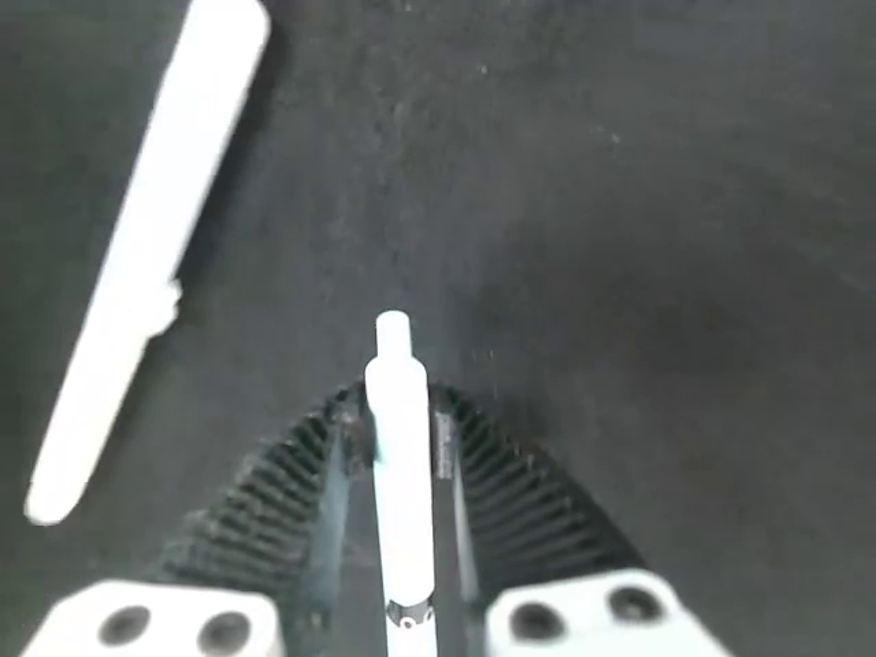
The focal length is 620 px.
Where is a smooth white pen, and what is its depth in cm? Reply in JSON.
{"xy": [223, 37], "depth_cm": 12.0}
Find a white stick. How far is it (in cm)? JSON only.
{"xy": [397, 389], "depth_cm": 12.3}
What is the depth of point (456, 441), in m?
0.114
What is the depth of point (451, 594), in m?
0.180
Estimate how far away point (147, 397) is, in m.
0.160
